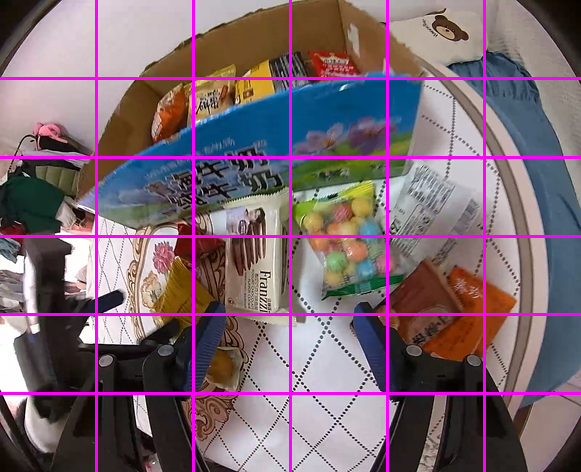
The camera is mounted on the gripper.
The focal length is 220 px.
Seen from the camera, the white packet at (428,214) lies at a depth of 14.7 cm.
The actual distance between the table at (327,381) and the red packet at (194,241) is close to 19.4 cm.
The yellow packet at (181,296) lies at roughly 20.9 cm from the camera.
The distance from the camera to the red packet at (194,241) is 22.7 cm.
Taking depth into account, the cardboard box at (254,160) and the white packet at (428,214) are 13.5 cm apart.
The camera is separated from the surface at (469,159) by 14.6 cm.
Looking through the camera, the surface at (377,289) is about 16.9 cm away.
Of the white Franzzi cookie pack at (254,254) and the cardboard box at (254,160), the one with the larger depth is the white Franzzi cookie pack.
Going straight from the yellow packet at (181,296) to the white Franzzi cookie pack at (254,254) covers 9.6 cm.
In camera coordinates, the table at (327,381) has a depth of 17.5 cm.
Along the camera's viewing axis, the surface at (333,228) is 18.3 cm out.
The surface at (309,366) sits 18.2 cm from the camera.
